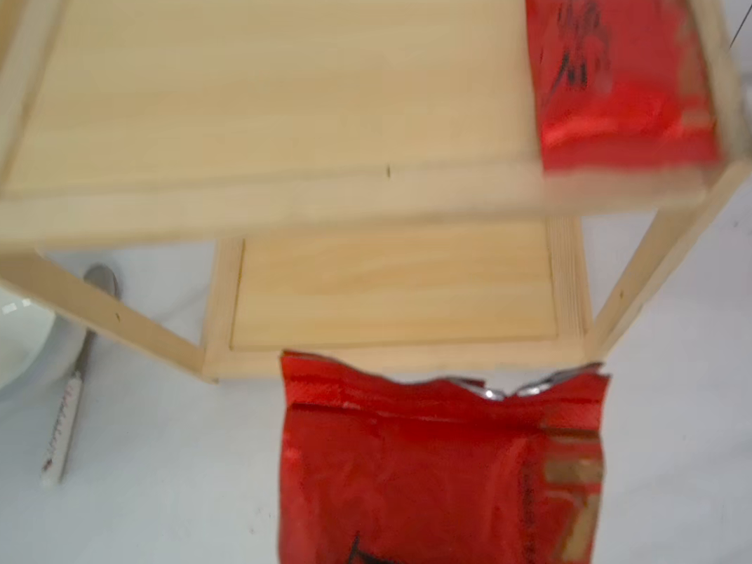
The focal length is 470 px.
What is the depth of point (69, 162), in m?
0.20
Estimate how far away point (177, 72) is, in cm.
21.1
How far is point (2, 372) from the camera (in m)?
0.39
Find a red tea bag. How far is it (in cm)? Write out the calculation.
Position in the image: (615, 55)
Edge pixels: (530, 60), (697, 37)
Size in pixels = √((697 − 530)² + (60 − 37)²) = 169 px
Real size ≈ 5.6 cm
Distance from the camera = focal length × real size ÷ size in pixels = 470 × 5.6 ÷ 169 = 15.6 cm
